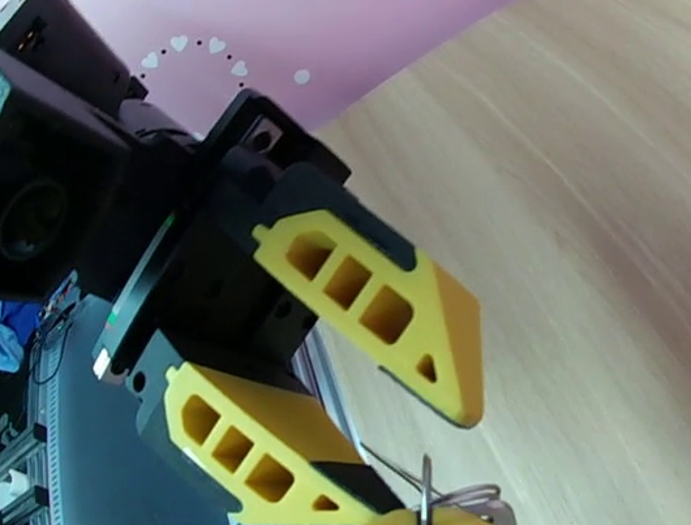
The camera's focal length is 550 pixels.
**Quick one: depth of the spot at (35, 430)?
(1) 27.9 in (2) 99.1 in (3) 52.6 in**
(1) 27.9 in

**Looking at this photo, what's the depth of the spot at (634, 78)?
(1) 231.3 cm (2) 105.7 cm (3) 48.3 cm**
(3) 48.3 cm

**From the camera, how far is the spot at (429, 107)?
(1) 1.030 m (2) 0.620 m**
(2) 0.620 m

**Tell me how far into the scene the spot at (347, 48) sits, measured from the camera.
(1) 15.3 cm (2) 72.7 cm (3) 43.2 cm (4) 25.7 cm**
(2) 72.7 cm

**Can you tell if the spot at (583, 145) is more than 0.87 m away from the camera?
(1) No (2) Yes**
(1) No

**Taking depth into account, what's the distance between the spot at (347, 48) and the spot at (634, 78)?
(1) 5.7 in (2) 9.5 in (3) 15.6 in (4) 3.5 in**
(3) 15.6 in

